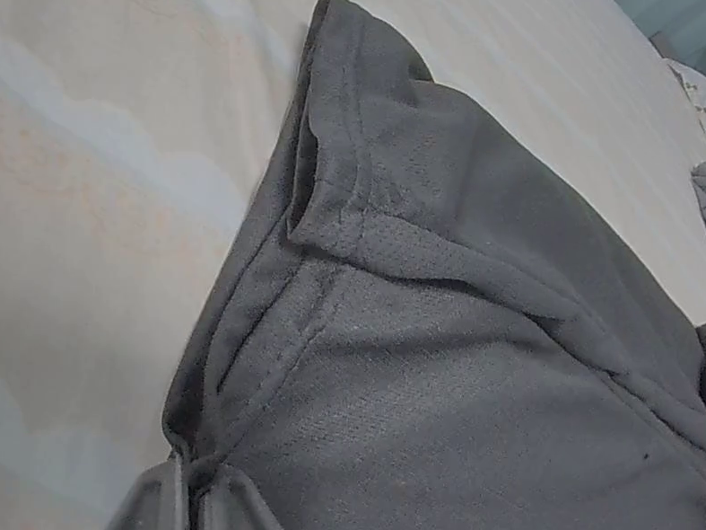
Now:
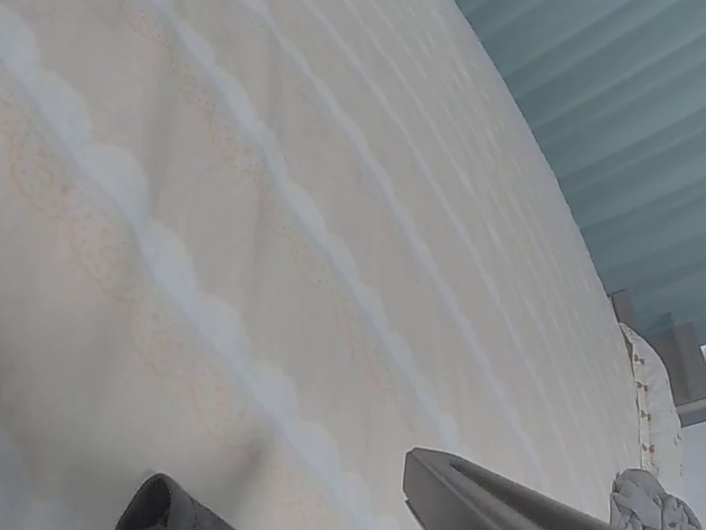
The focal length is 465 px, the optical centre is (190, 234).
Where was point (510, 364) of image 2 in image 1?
[536, 26]
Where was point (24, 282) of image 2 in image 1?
out of view
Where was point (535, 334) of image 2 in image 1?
[556, 17]
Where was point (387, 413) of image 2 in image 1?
[433, 14]
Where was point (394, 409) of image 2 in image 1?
[438, 13]
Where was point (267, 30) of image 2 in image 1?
out of view
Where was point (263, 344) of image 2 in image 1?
out of view
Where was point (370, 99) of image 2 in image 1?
out of view
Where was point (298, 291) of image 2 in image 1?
out of view
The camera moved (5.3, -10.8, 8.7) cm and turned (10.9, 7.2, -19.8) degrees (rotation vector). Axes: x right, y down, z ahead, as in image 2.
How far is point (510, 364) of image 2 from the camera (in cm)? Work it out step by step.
Match in image 1: (536, 26)
Lens distortion: too large to triangulate
Depth by eye ≈ 30.6 cm
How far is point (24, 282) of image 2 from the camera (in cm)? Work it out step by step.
Match in image 1: out of view, so can't triangulate
Depth by eye ≈ 11.1 cm
